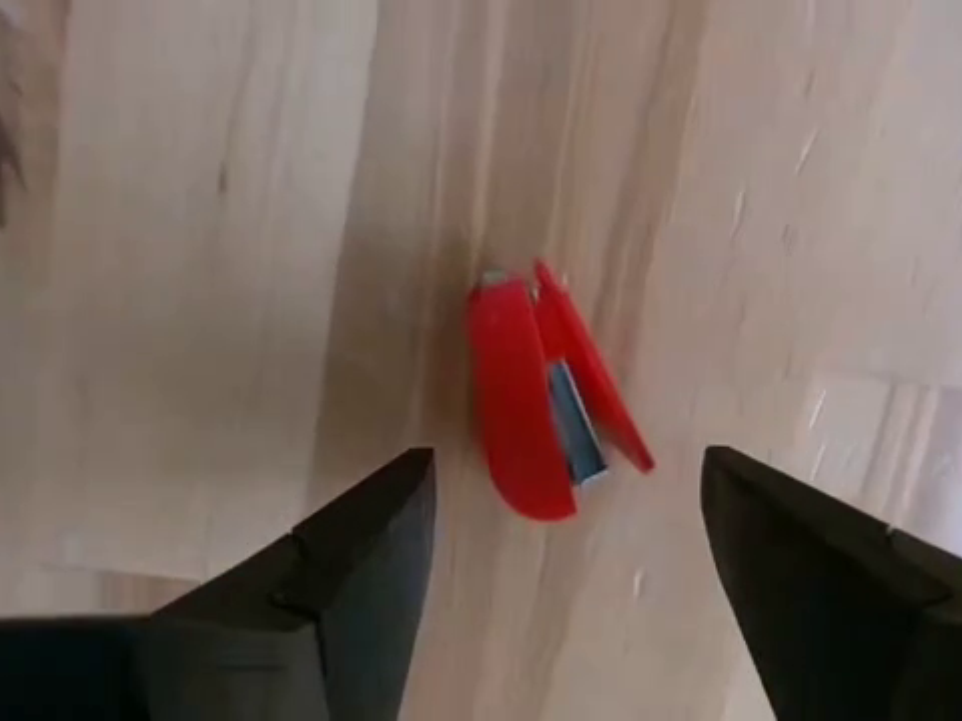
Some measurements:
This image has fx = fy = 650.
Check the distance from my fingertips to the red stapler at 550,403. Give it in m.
about 0.014 m
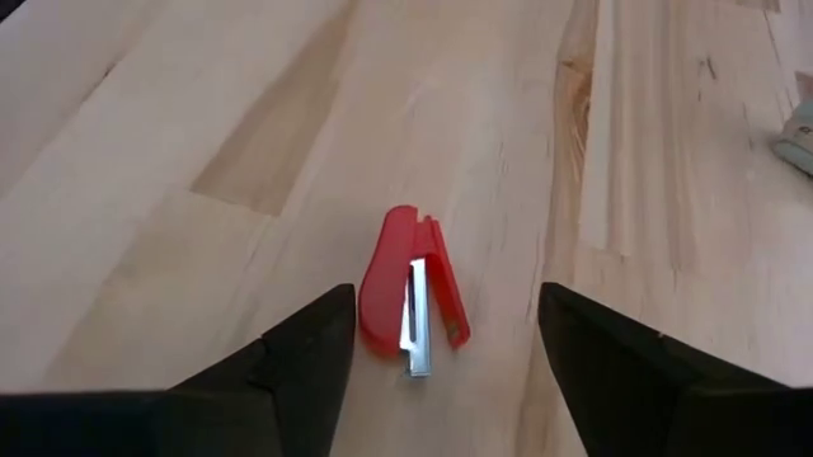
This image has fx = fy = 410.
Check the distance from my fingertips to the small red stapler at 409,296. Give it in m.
about 0.012 m
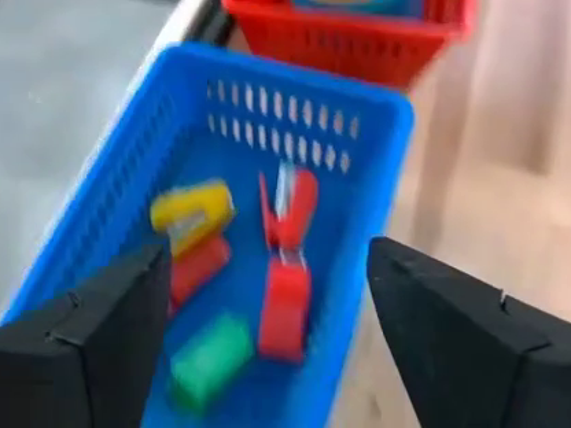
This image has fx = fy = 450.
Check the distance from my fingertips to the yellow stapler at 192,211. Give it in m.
about 0.091 m
